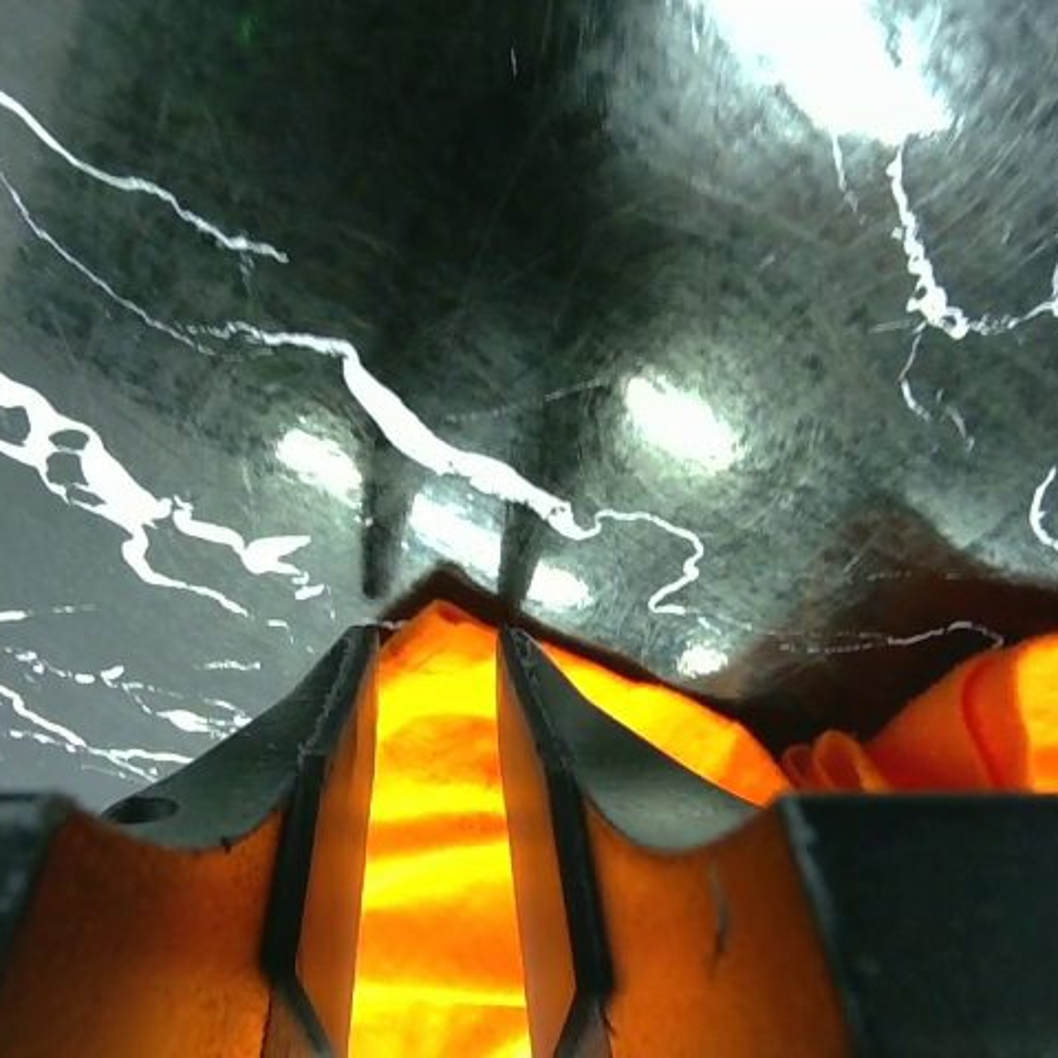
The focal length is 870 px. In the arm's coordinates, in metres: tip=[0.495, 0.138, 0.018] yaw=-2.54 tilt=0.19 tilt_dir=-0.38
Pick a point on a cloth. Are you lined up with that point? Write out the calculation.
Cloth: at (1056, 693)
Where the gripper would land: (436, 637)
Offset right in the picture ≈ 0.109 m
Offset up in the picture ≈ -0.008 m
Picture right, in the arm's axes = (cos(yaw), sin(yaw)) = (cos(-2.54), sin(-2.54)) = (-0.824, -0.566)
Picture up, in the arm's axes = (-sin(yaw), cos(yaw)) = (0.566, -0.824)
Move = offset right × picture right + offset up × picture up = 0.109 × (-0.824, -0.566) + (-0.008) × (0.566, -0.824) = (-0.094, -0.055) m
New position = tip + move = (0.495, 0.138) + (-0.094, -0.055) = (0.401, 0.083) m
Distance to move = √((-0.094)² + (-0.055)²) = 0.109 m
Lined up (within 0.02 m)? 0.109 ≥ 0.02, so no
